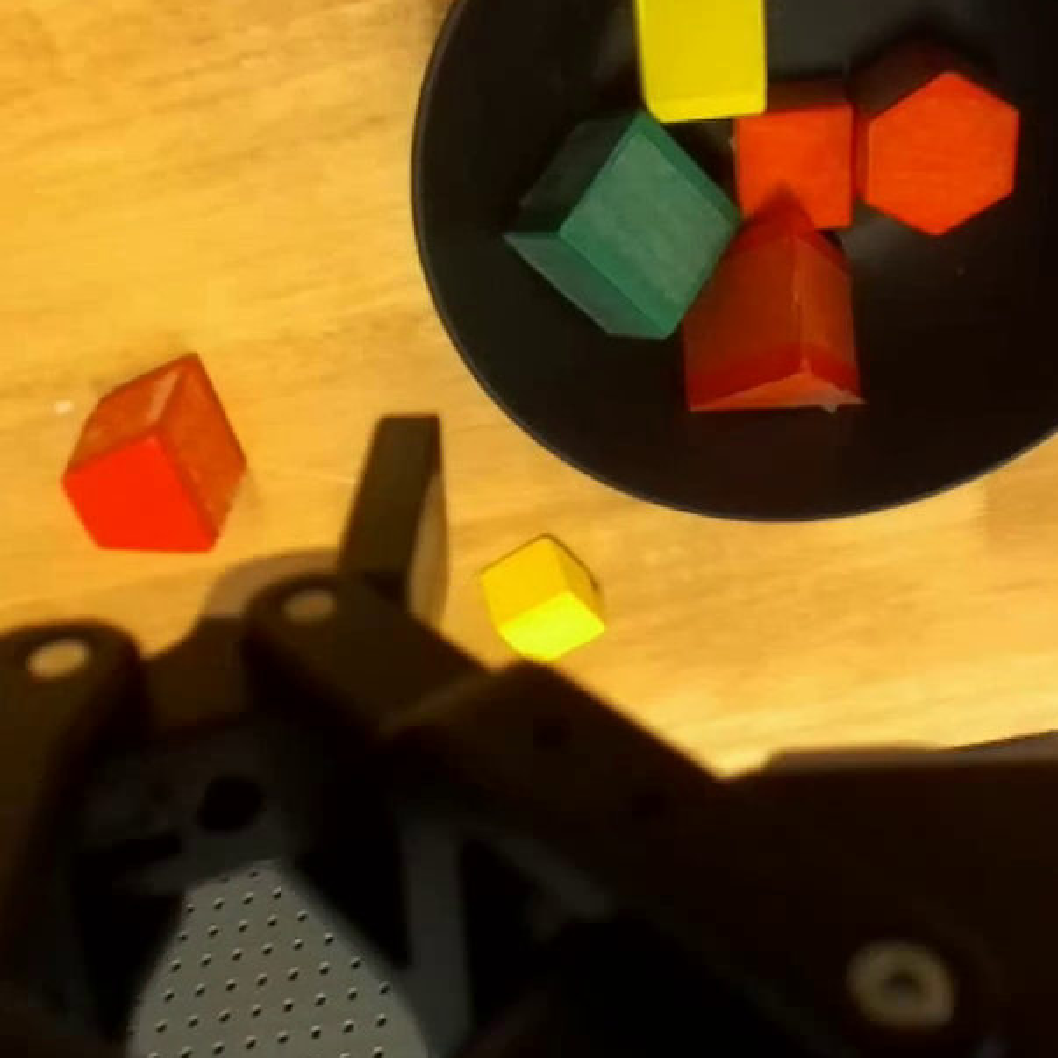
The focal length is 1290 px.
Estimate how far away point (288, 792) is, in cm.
10.8
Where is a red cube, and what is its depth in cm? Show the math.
Location: (795, 162)
Edges: (736, 155), (853, 155)
Apparent size = 853 - 736 = 117 px
True size: about 2.8 cm
Distance from the camera = focal length * true size / apparent size = 1290 * 2.8 / 117 = 30.9 cm
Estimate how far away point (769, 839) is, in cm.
7.6
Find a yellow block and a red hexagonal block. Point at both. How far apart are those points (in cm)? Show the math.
Yellow block: pixel (704, 39), depth: about 27.3 cm
Red hexagonal block: pixel (937, 155), depth: about 29.4 cm
Gap in the image plane: about 5.8 cm
Depth gap = 29.4 - 27.3 = 2.1 cm
Distance = sqrt(gap in the image plane^2 + depth gap^2) = sqrt(5.8^2 + 2.1^2) = 6.2 cm
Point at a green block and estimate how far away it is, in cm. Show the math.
Location: (644, 223)
Edges: (551, 159), (703, 287)
Apparent size = sqrt((703 - 551)^2 + (287 - 159)^2) = 199 px
True size: about 4.6 cm
Distance from the camera = focal length * true size / apparent size = 1290 * 4.6 / 199 = 29.8 cm
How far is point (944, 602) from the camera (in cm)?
39.5
